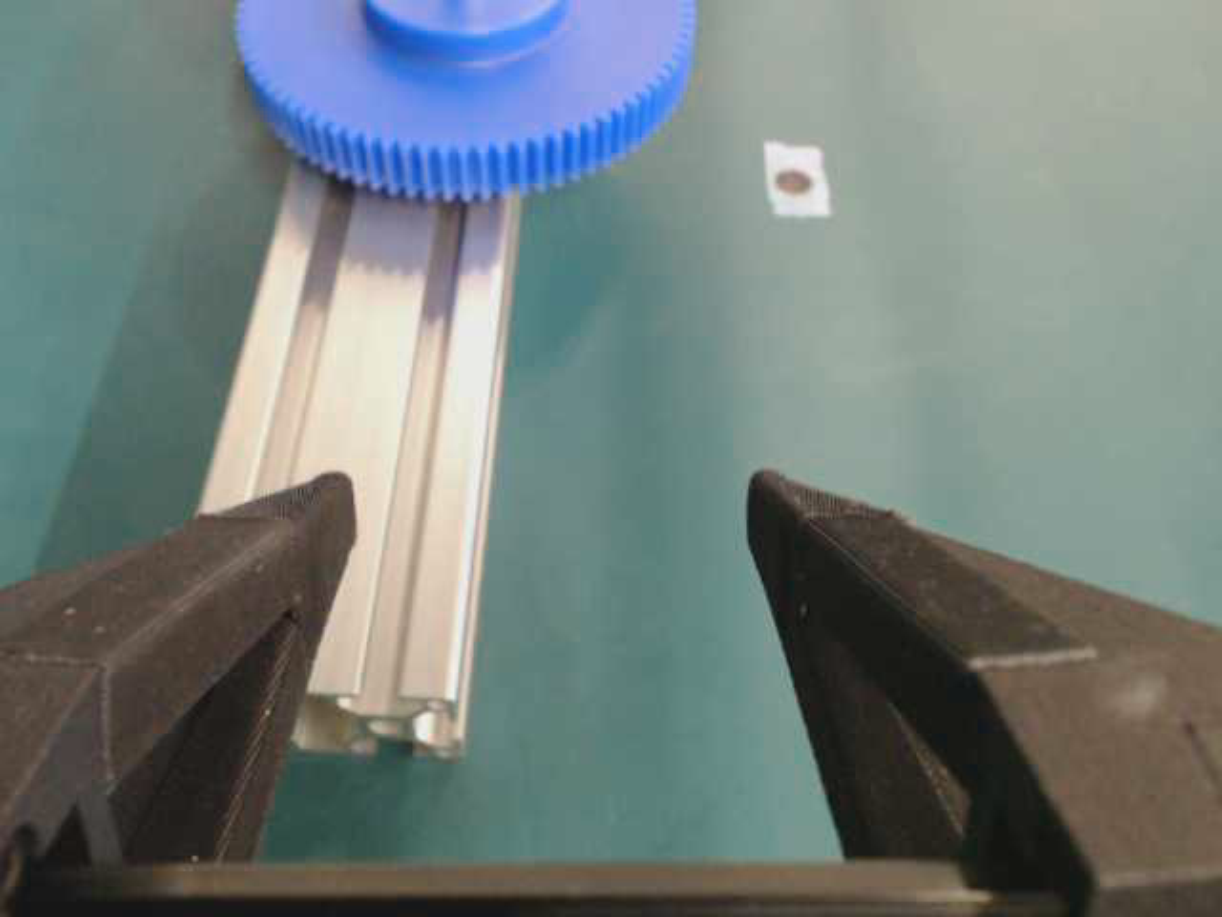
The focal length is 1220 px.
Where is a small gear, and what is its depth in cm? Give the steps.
Location: (468, 79)
Edges: (260, 100), (678, 100)
Size in the image = 678 − 260 = 418 px
Physical size ≈ 10.7 cm
Distance = focal length × physical size / size in the image = 1220 × 10.7 / 418 = 31.2 cm
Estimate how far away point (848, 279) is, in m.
0.343
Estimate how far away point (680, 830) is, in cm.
25.0
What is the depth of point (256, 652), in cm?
14.1
